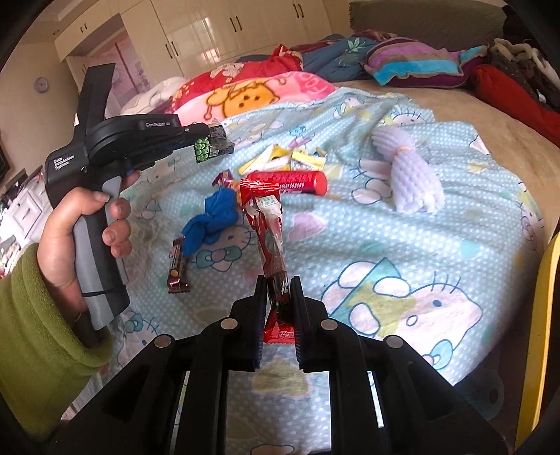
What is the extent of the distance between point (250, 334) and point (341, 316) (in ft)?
0.285

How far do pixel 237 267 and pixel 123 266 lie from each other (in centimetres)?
10.2

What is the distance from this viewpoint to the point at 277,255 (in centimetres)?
11.6

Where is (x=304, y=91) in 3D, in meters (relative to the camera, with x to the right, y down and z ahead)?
(0.070, -0.375, 0.493)

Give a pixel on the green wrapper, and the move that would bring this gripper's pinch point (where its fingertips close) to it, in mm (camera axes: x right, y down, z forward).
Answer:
[207,149], offset (-85, -132, 103)

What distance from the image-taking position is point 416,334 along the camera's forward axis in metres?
0.112

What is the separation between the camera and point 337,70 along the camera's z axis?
0.633 meters

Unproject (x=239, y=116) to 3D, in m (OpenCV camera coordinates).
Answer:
(-0.098, -0.286, 0.484)

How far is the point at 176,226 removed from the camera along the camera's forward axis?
0.886 ft

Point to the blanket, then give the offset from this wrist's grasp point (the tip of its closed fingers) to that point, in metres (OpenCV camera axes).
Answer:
(350,252), offset (0.057, -0.018, 0.037)

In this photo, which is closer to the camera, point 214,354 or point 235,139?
point 214,354

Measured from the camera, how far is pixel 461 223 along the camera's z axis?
0.149 metres

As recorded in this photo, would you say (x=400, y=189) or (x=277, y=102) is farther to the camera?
(x=277, y=102)

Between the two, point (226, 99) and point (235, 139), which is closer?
point (235, 139)

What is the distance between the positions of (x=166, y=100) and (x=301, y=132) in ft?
3.509

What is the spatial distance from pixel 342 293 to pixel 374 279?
0.026m

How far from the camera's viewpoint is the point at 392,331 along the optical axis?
119 mm

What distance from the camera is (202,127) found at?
8.47 inches

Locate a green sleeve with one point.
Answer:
(35, 333)

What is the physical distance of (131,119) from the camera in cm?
11.4
